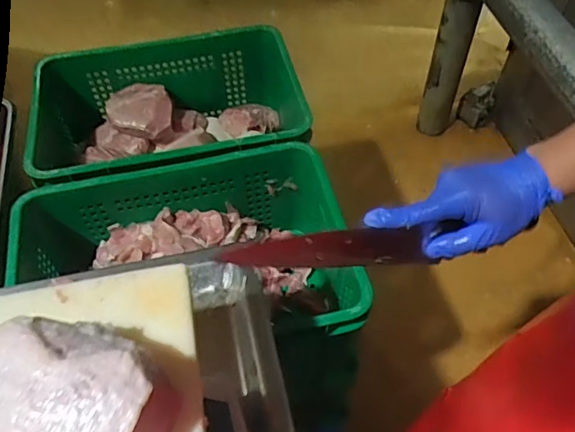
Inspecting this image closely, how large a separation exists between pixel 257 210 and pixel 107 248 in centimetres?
29.0

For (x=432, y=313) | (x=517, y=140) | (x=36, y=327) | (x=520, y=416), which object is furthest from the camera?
(x=517, y=140)

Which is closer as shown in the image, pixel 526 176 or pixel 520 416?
pixel 520 416

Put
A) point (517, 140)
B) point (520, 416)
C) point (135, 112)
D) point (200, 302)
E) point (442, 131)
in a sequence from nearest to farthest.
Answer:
point (520, 416) < point (200, 302) < point (135, 112) < point (517, 140) < point (442, 131)

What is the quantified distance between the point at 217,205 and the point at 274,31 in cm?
42.3

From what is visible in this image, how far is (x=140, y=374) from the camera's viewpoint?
341mm

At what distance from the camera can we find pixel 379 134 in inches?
78.18

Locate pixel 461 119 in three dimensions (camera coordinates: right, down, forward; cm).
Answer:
(67.8, -37.5, 202.2)

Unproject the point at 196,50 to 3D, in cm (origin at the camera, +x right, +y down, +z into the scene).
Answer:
(-20.2, -36.6, 114.9)

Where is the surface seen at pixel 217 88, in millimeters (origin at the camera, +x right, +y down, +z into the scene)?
(-170, -306, 1249)

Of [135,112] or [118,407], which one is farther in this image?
[135,112]

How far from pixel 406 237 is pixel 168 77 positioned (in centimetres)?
88.5

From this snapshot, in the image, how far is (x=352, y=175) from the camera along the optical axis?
1.863 metres

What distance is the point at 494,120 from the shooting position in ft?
6.496

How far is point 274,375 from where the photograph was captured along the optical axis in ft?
1.896

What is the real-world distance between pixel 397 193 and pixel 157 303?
4.977 feet

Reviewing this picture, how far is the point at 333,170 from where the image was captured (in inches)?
72.63

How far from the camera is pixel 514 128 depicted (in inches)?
70.81

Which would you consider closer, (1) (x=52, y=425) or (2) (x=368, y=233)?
(1) (x=52, y=425)

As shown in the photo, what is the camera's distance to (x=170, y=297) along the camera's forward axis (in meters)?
0.448

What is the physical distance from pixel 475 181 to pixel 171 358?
1.001 ft

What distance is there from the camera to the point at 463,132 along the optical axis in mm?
2030

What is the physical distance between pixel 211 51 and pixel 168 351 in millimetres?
888
